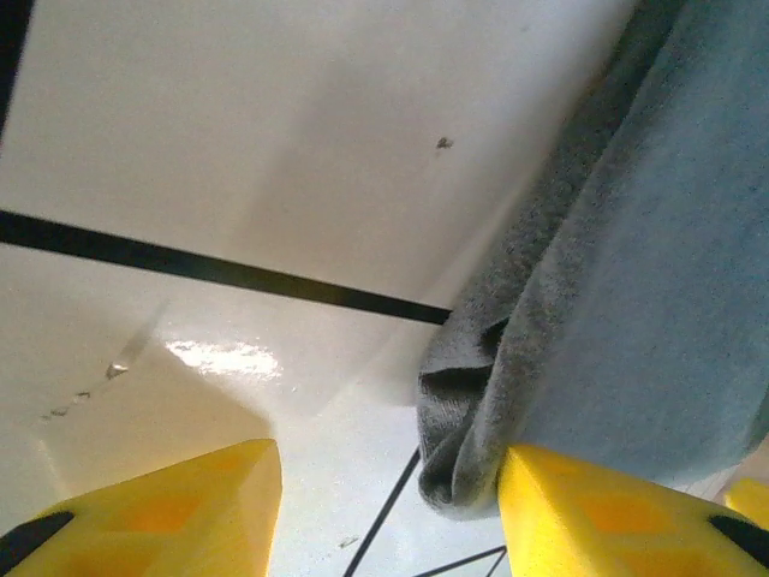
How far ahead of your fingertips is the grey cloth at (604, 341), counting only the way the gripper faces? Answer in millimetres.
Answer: 24 mm.
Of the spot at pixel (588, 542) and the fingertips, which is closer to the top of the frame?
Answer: The fingertips.
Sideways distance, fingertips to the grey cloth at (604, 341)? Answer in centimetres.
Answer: 5.0 cm right.
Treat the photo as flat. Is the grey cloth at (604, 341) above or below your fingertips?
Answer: Above.
